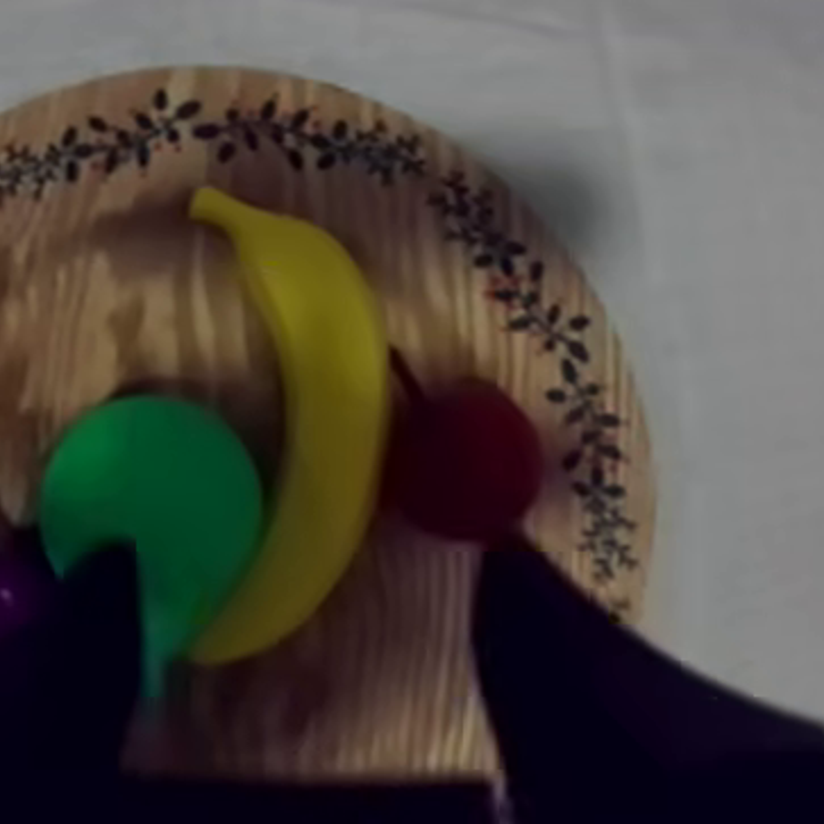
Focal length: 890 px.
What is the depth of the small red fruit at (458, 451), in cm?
27.2
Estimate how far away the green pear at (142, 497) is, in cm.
25.5
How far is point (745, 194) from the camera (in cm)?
31.4
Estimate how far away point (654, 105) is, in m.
0.309
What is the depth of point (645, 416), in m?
0.305
